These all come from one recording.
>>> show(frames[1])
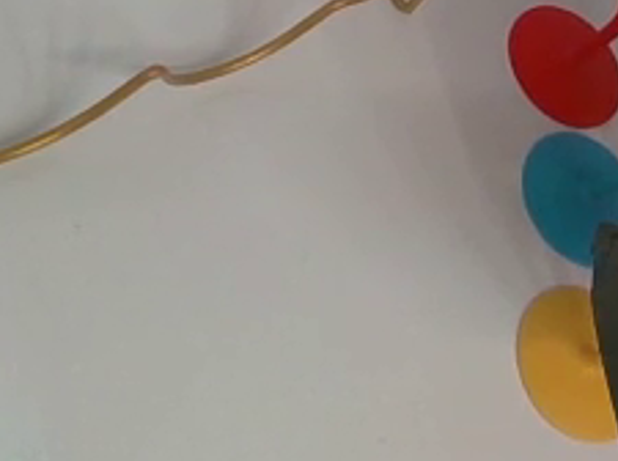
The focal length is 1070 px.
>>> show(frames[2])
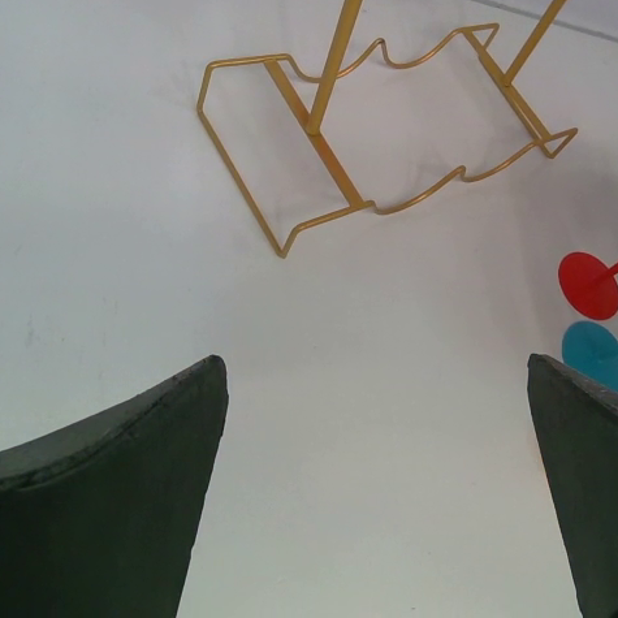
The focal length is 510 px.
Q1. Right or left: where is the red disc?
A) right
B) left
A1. A

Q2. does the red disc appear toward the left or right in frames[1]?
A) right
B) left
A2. A

